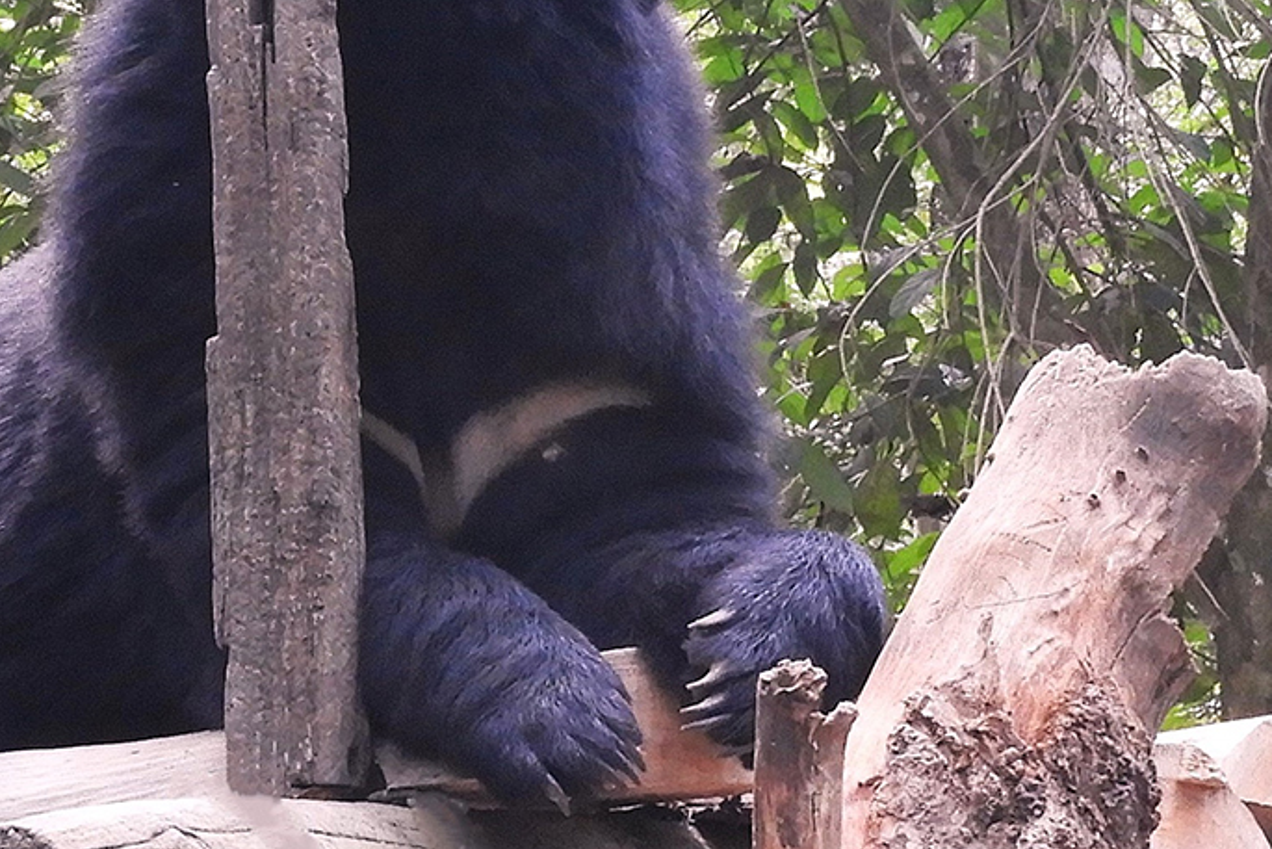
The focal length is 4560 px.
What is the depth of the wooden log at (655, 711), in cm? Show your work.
Endpoints: (378, 769), (742, 762)
True span ≈ 34.3 cm
Span in the image = √((742 - 378)² + (769 - 762)²) = 364 px
Depth = focal length × true span / span in the image = 4560 × 34.3 / 364 = 429.7 cm
